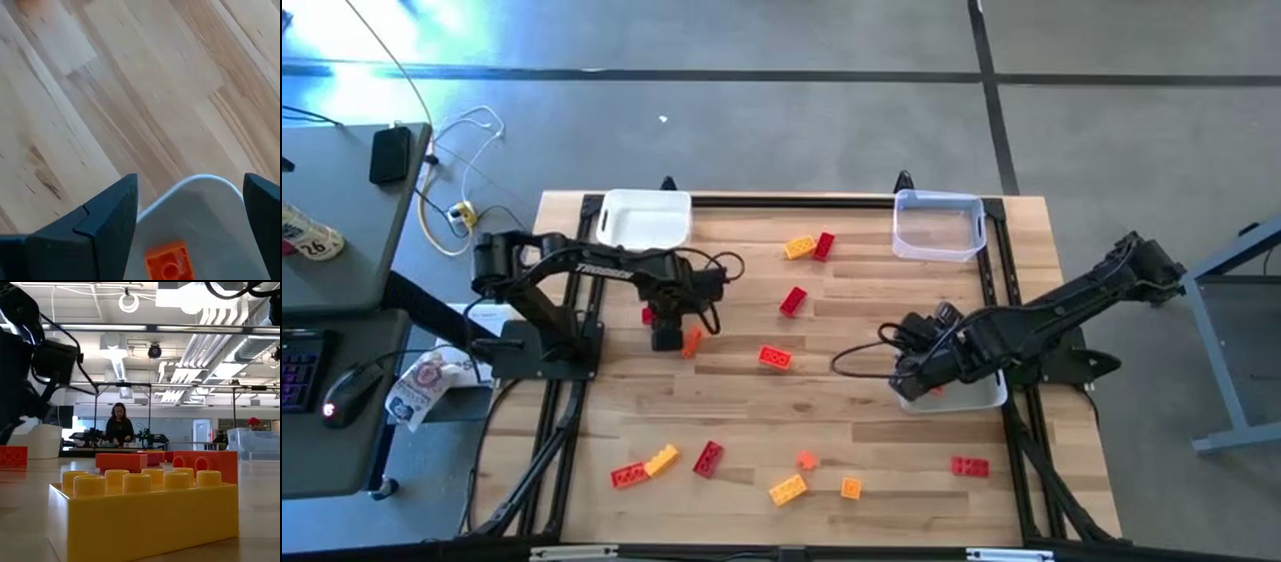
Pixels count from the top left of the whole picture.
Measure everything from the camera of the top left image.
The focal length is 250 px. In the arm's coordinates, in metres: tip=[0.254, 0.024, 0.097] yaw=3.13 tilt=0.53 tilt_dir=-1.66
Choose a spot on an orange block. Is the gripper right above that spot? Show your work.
Orange block: pixel (168, 263)
Going straight down, the gripper lands at: (176, 184)
Offset right in the image ≈ -0.007 m
Offset up in the image ≈ -0.061 m
Image right, in the arm's axes = (cos(yaw), sin(yaw)) = (cos(3.13), sin(3.13)) = (-1.000, 0.012)
Image up, in the arm's axes = (-sin(yaw), cos(yaw)) = (-0.012, -1.000)
Move = offset right × image right + offset up × image up = -0.007 × (-1.000, 0.012) + (-0.061) × (-0.012, -1.000) = (0.008, 0.061) m
Target = tip + move = (0.254, 0.024) + (0.008, 0.061) = (0.262, 0.085) m
Distance to move = √(0.008² + 0.061²) = 0.062 m
Lined up (within 0.02 m)? 0.062 ≥ 0.02, so no
